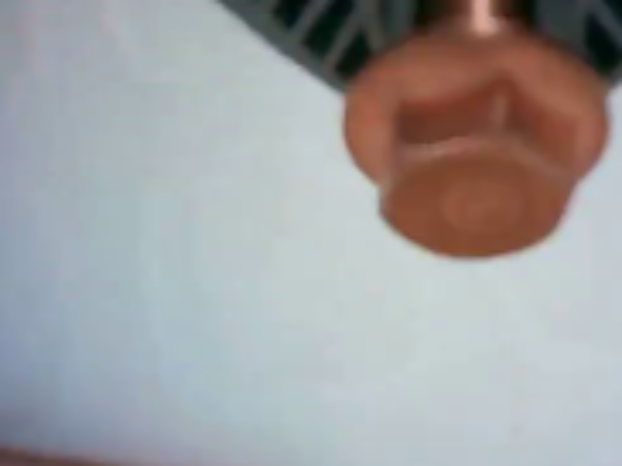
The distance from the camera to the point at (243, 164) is 24cm.
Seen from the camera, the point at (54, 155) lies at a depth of 24cm.
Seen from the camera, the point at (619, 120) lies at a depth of 23cm.
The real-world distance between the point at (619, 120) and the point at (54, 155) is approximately 22cm.
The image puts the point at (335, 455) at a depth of 27cm.
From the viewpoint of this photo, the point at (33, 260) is 25cm away.
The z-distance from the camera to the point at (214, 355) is 26cm.
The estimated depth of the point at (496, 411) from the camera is 26cm.
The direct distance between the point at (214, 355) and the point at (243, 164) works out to 9cm.
